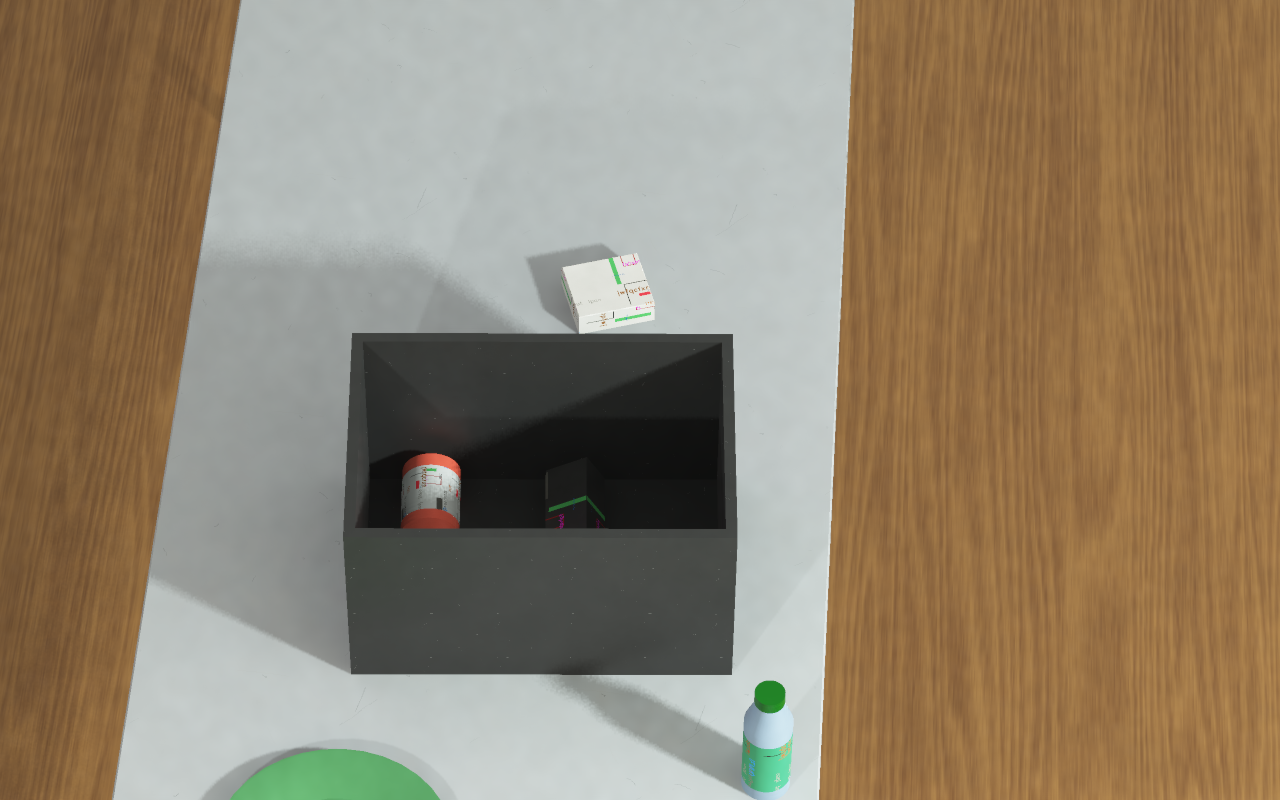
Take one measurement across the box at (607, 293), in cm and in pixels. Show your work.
Real size: about 8.7 cm
Edges: (568, 301), (648, 285)
Size in pixels = sqrt((648 - 568)^2 + (301 - 285)^2) = 82 px
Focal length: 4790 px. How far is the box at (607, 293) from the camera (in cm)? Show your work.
Distance = focal length * real size / size in pixels = 4790 * 8.7 / 82 = 508.2 cm
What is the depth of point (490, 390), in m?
4.833
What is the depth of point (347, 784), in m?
4.685
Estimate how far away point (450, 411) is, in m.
4.858
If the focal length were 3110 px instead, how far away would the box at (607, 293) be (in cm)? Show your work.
Distance = focal length * real size / size in pixels = 3110 * 8.7 / 82 = 330.0 cm
